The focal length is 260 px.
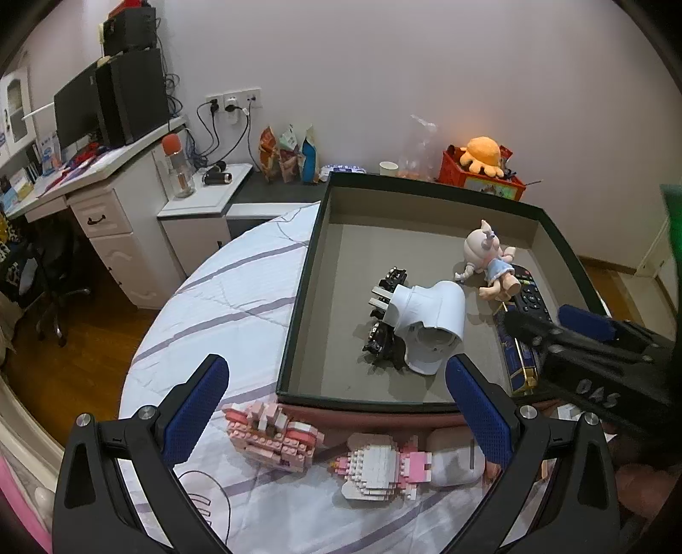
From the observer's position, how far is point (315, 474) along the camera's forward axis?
0.133 metres

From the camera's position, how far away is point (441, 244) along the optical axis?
0.277 meters

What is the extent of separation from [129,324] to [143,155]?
2.604ft

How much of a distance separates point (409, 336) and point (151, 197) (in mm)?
1010

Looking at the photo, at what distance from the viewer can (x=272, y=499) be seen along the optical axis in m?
0.119

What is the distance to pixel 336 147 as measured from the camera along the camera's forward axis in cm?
100.8

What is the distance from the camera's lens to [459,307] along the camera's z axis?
159mm

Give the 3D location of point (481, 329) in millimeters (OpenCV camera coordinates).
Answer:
(130, 43, 203)

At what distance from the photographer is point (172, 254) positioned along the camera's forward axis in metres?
0.965

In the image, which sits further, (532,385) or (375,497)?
(532,385)

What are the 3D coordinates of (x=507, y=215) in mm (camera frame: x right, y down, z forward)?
(216, -81, 270)

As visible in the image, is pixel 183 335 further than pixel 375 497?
Yes

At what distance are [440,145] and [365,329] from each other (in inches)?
41.73

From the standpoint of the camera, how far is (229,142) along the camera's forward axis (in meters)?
0.977

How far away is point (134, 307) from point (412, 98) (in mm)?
1592

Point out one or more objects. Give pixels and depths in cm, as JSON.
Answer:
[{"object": "pink brick model", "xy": [273, 435], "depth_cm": 11.2}, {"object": "small doll", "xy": [486, 260], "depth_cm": 21.6}, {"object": "striped tablecloth", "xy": [222, 307], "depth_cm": 21.7}, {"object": "paper cup", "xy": [388, 168], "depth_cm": 95.2}, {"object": "orange plush", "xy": [481, 163], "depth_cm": 81.6}, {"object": "dark-rimmed box", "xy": [299, 315], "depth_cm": 15.8}]

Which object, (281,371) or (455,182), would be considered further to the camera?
(455,182)

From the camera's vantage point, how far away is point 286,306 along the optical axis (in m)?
0.221
